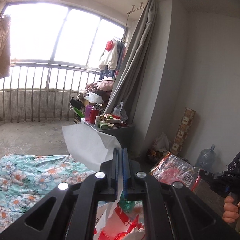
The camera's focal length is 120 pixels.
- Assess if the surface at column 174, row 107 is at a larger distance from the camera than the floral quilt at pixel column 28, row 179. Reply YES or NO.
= YES
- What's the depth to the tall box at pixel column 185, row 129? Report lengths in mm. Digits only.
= 1349
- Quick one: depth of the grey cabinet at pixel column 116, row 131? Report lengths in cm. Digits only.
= 117.6
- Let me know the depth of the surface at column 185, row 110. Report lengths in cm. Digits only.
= 133.6
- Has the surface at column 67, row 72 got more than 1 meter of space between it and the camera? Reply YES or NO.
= YES
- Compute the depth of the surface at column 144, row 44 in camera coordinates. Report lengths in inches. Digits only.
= 48.8
